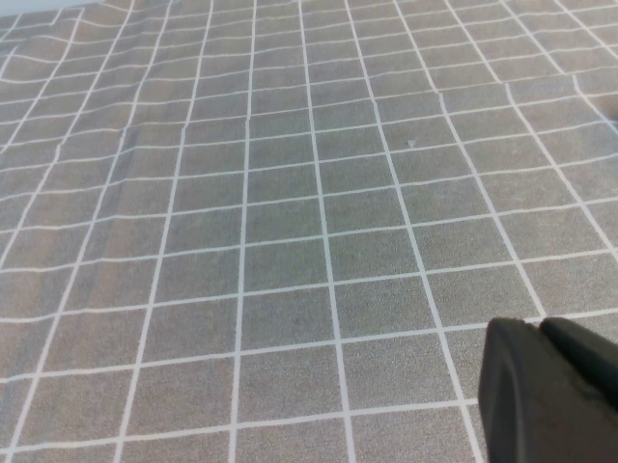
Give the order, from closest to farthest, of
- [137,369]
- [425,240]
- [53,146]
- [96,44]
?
[137,369]
[425,240]
[53,146]
[96,44]

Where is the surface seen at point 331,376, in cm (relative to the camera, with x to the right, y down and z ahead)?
(1.3, 6.4, 28.4)

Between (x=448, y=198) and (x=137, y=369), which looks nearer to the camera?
(x=137, y=369)

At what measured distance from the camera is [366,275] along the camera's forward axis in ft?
1.09

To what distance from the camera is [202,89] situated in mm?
528

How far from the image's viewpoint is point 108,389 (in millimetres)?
291

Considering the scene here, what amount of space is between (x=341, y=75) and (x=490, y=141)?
0.531 feet

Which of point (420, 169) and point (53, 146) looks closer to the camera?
point (420, 169)

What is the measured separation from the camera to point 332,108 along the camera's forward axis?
48.3cm

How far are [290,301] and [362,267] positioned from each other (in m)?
0.05

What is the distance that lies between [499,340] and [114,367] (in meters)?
0.24

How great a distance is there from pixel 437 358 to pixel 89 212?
0.26m

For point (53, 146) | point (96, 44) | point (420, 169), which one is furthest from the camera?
point (96, 44)

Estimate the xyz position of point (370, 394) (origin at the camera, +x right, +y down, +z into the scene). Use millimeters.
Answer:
(30, 70, 275)

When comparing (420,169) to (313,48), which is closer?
(420,169)

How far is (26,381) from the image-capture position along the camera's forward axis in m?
0.30

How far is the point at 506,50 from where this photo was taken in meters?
0.53

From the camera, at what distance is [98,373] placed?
0.30 m

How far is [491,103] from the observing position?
1.532ft

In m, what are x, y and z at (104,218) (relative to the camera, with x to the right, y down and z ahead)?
(-0.136, -0.018, 0.399)

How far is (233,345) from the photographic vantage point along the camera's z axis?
0.30m

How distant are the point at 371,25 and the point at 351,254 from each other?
1.136ft

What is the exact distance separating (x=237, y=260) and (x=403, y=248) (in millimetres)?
100
